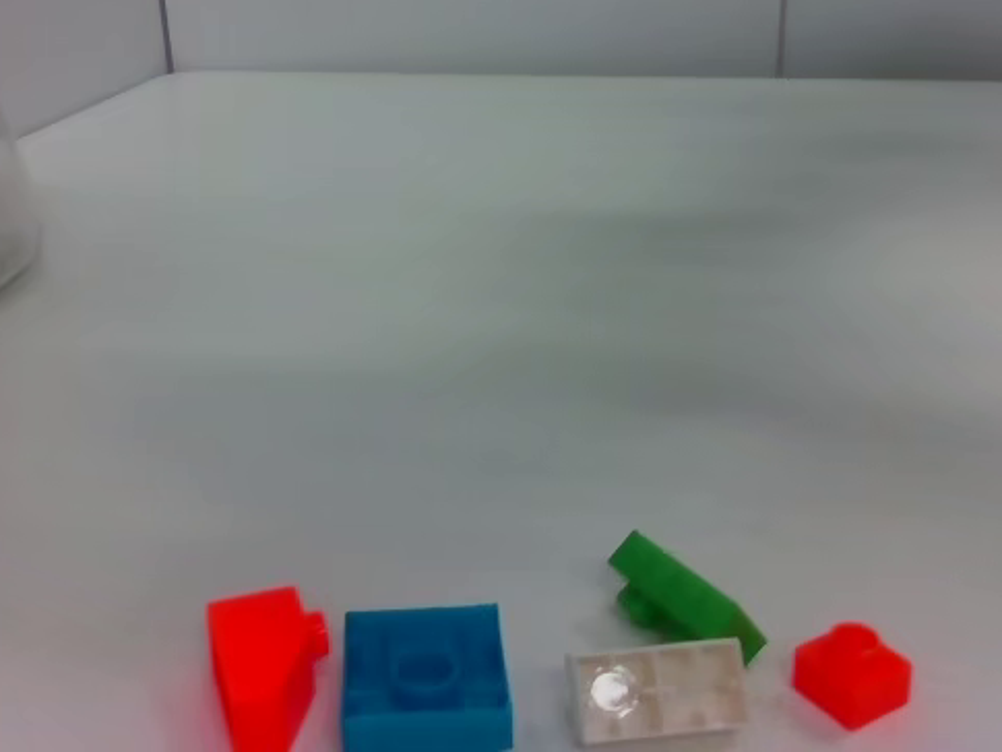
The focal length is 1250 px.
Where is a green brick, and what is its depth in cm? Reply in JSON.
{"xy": [668, 598], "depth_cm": 25.8}
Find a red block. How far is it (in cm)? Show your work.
Position in the image: (850, 674)
Endpoints: (823, 709), (880, 641)
Span in pixels = √((880 - 823)² + (709 - 641)²) = 89 px
Actual span ≈ 1.7 cm
Depth = focal length · actual span / span in pixels = 1250 · 1.7 / 89 = 23.9 cm
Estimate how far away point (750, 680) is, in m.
0.253
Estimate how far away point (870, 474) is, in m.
0.323
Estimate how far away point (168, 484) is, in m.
0.337
